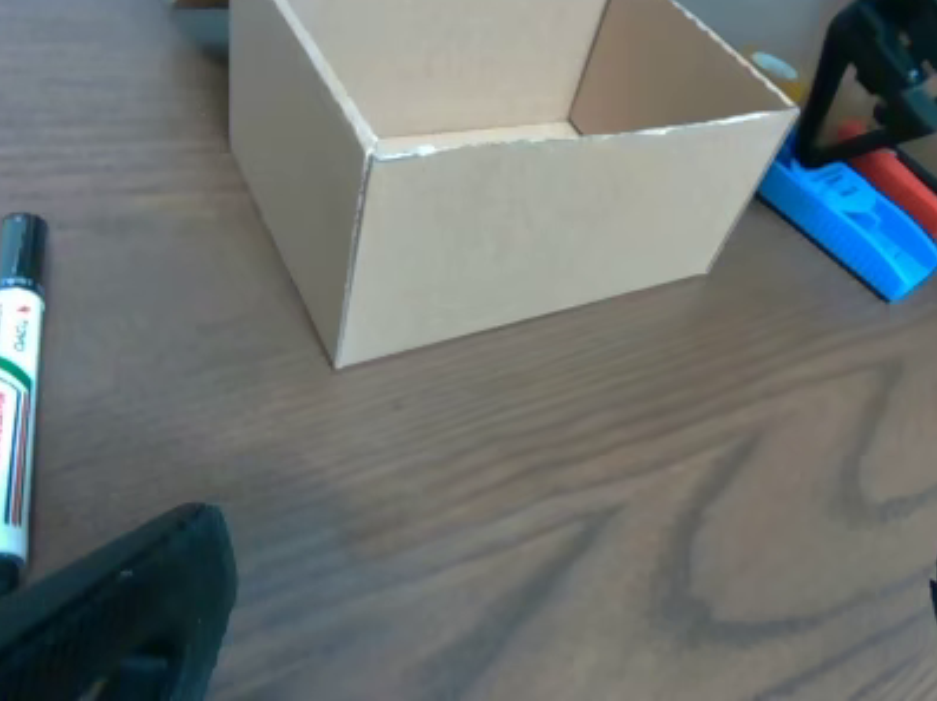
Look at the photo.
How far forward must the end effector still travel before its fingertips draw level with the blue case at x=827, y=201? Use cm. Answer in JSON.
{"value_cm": 33}
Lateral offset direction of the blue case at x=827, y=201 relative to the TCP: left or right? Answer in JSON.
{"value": "right"}
